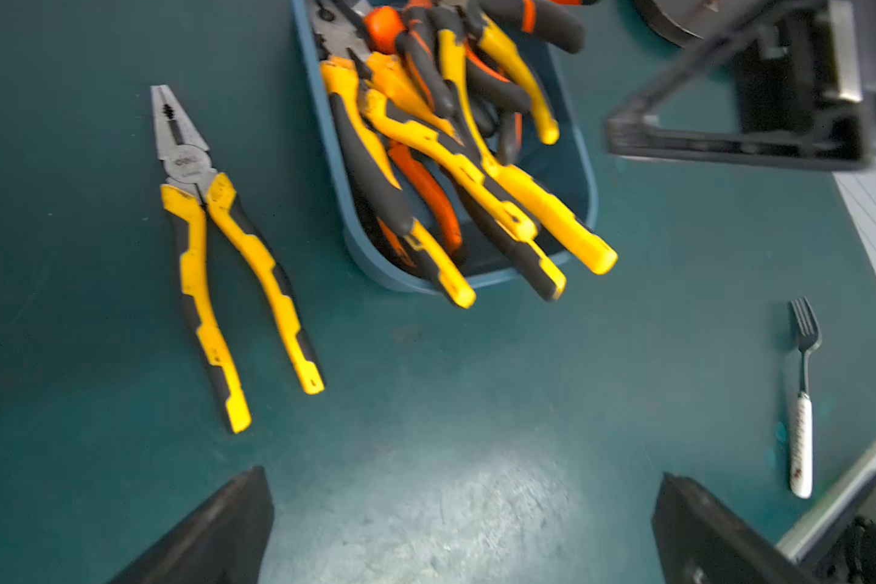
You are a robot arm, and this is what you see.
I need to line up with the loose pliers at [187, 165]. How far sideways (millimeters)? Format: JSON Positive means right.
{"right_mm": -147}
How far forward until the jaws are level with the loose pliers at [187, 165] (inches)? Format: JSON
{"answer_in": 6.1}
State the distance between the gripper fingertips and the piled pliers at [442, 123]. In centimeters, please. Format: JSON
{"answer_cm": 18.0}
